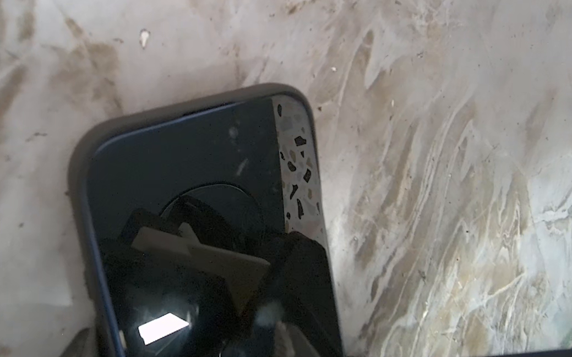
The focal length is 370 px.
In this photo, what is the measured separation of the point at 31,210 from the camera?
0.076 meters

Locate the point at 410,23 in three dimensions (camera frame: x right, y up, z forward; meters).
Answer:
(0.052, 0.064, 0.176)

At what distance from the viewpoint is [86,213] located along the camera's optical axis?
8.0 cm

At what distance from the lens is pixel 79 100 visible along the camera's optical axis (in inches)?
3.14

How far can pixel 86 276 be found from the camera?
0.086 meters

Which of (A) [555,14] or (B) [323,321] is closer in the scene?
(B) [323,321]

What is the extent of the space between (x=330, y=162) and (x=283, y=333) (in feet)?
0.227

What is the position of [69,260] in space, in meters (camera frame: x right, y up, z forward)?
(-0.053, -0.020, 0.084)

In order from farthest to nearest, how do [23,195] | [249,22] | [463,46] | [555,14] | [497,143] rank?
[555,14]
[497,143]
[463,46]
[249,22]
[23,195]

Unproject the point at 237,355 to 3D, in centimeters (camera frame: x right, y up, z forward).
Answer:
(-1.5, -4.7, 11.1)

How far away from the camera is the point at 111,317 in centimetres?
8.6

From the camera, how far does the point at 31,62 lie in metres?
0.071

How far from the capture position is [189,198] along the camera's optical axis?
0.319ft

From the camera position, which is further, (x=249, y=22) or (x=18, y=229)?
(x=249, y=22)

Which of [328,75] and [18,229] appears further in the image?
[328,75]

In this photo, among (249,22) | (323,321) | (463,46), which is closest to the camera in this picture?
(249,22)

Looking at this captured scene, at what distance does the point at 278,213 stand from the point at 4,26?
0.291ft

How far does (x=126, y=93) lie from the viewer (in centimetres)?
8.8

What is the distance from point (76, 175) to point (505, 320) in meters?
0.291

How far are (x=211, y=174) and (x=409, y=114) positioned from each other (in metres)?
0.113

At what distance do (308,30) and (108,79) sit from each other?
74mm

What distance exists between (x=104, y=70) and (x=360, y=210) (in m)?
0.117

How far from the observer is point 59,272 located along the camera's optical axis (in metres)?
0.083
